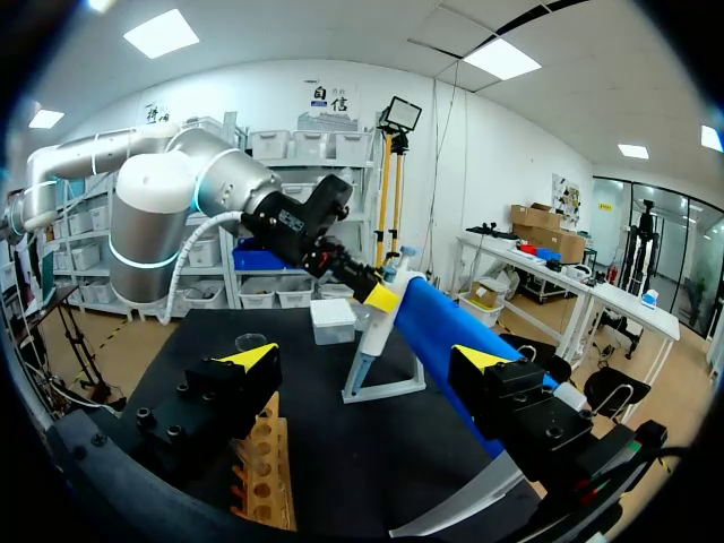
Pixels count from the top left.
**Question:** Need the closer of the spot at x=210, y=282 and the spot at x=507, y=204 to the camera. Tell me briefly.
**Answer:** The spot at x=210, y=282 is nearer the lens.

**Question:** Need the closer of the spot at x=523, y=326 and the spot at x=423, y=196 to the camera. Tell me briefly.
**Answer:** The spot at x=523, y=326 is nearer the lens.

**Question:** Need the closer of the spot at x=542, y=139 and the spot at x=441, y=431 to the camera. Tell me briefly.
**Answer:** The spot at x=441, y=431 is nearer the lens.

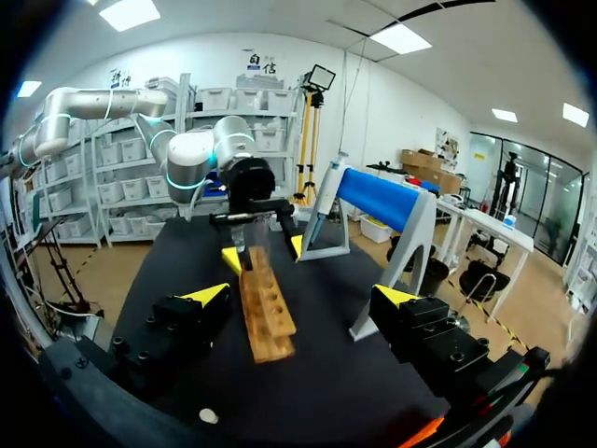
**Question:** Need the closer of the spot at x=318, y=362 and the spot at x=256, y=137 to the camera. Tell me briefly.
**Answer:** The spot at x=318, y=362 is nearer the lens.

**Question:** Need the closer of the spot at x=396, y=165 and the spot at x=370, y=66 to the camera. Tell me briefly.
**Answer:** The spot at x=370, y=66 is nearer the lens.

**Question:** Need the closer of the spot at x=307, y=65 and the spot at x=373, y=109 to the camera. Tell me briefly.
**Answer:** The spot at x=307, y=65 is nearer the lens.

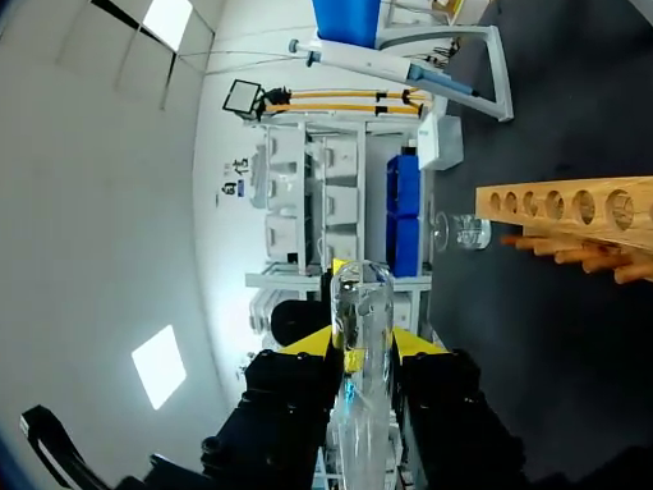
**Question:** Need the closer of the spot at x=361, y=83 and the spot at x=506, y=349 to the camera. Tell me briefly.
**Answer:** The spot at x=506, y=349 is nearer the lens.

